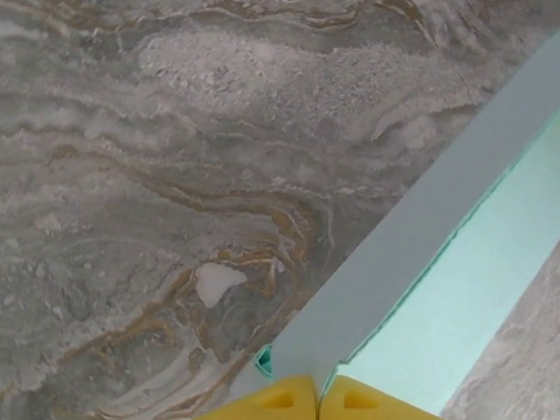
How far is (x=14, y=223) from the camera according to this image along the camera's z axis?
0.719ft

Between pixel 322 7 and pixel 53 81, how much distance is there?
0.493 ft

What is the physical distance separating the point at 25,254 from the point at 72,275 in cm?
2.1

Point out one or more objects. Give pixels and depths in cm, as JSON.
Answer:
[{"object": "box", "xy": [496, 254], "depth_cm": 13.2}]

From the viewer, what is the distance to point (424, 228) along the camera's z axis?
0.398 ft

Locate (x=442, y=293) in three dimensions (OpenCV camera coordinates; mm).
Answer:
(41, 21, 124)

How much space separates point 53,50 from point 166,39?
55 mm

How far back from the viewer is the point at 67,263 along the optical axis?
216mm

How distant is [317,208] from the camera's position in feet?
0.799

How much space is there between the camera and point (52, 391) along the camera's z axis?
0.649 ft

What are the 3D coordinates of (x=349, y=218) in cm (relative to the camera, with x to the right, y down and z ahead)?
(3.4, 0.4, 24.4)

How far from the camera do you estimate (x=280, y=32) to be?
279mm

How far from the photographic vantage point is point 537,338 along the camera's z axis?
0.236 metres

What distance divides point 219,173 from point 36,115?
8.8cm

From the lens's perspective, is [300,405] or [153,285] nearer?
[300,405]

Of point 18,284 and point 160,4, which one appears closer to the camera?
point 18,284

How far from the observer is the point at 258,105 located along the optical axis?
0.852 ft
